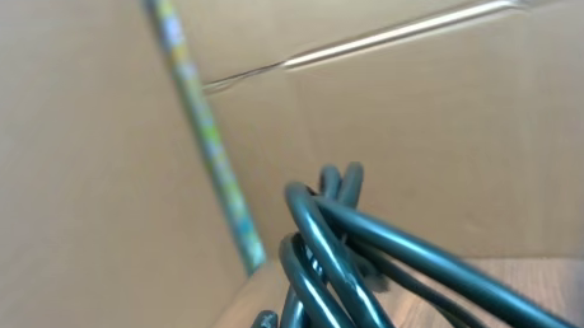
From the viewpoint of this photo, the point at <112, 300> is 0.656 m away.
Seen from the camera, the point at <312, 182> lies at a depth of 0.855 m.
Checking the point at <493, 275> against the point at <298, 130>, the farther from the camera turns out to be the point at <298, 130>.
Measured from the camera, the point at <435, 121> is 0.696 m away.
